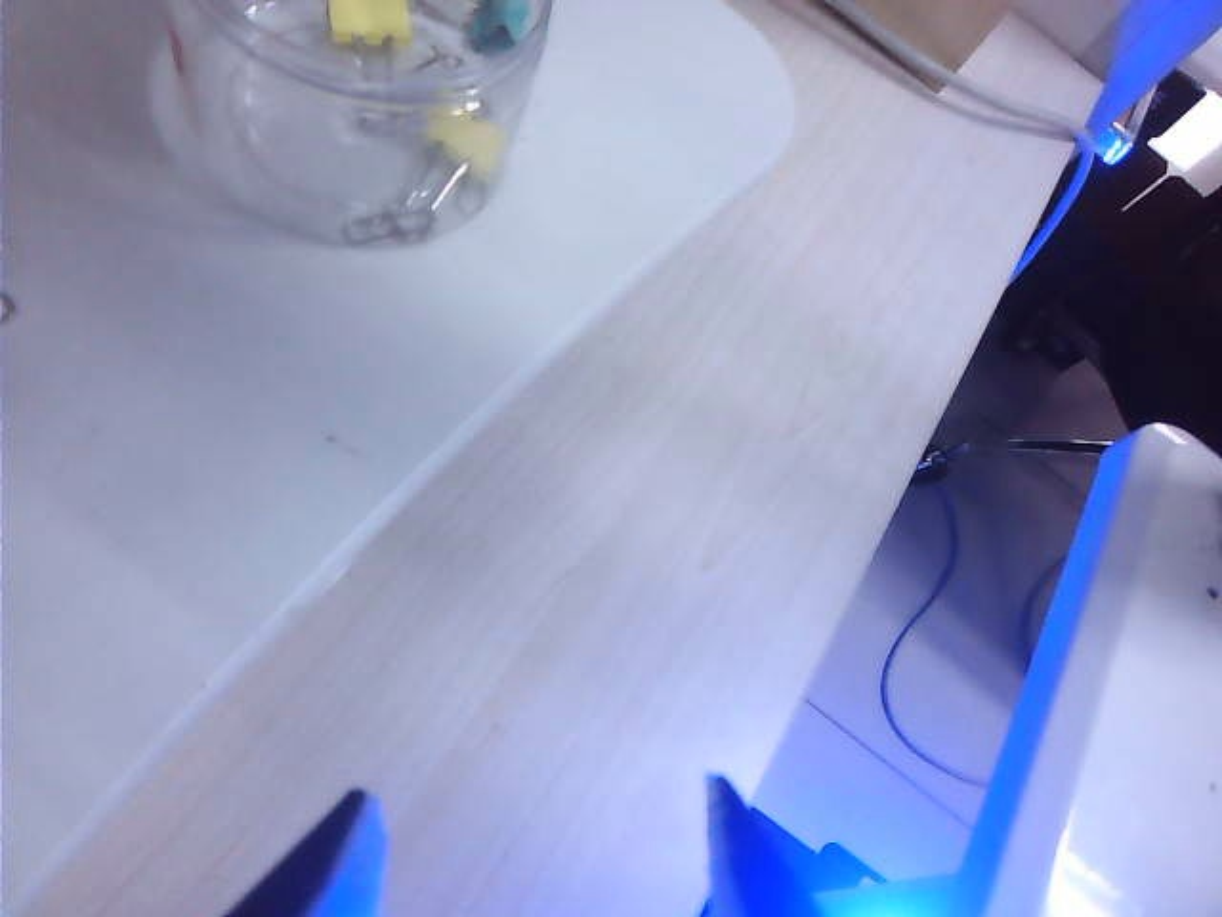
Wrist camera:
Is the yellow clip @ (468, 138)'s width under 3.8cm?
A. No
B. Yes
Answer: B
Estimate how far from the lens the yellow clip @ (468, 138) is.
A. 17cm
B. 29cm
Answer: B
